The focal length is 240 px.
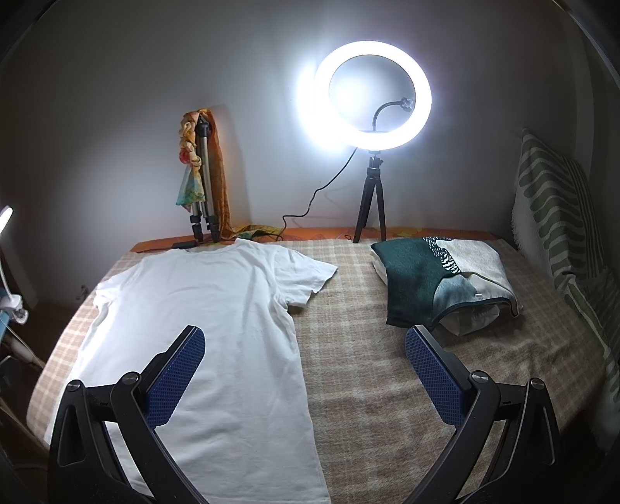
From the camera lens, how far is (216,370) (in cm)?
26.7

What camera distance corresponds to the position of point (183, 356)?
8.4cm

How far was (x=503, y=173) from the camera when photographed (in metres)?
0.55

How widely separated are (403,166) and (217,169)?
46.4 cm

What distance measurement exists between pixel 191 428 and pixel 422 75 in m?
0.68

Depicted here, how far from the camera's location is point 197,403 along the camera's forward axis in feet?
0.73

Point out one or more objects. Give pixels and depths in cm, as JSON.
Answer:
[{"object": "tripod", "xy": [373, 172], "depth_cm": 50.4}, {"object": "bare blanket", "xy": [386, 387], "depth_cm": 24.9}, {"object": "scarf", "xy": [192, 187], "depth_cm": 49.6}]

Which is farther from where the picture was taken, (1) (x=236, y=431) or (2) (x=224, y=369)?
(2) (x=224, y=369)

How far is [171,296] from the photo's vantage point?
15.61 inches

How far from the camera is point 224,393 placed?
0.24 m

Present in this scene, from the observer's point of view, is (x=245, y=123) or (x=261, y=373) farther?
(x=245, y=123)

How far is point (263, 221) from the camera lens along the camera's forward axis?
2.042ft

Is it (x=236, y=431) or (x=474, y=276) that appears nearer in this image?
(x=236, y=431)

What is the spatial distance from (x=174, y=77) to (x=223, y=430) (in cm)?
70.5

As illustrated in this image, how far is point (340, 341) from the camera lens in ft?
1.04

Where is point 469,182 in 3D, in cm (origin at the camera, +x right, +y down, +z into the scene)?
(49.4, -22.6, 57.6)

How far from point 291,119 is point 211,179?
0.764 ft

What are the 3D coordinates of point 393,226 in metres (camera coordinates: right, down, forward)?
(0.249, -0.089, 0.654)
